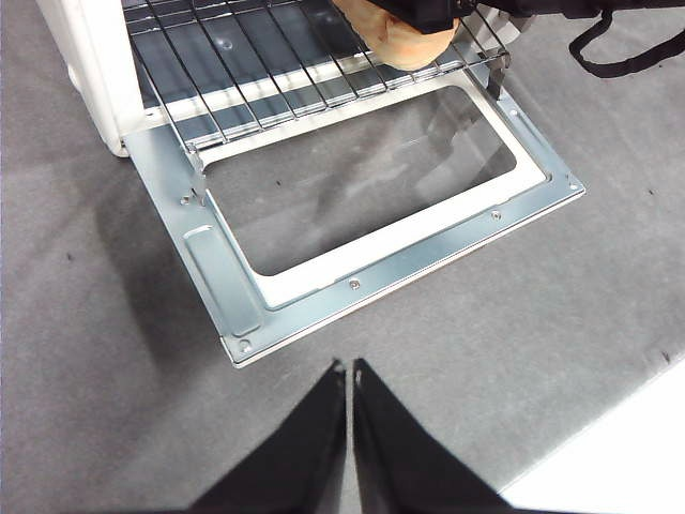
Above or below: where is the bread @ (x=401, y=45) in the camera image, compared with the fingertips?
above
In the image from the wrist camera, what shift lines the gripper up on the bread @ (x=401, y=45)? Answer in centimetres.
3.4 to the right, then 9.0 up
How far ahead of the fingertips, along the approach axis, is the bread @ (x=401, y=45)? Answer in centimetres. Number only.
23.3
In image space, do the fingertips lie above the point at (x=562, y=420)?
yes
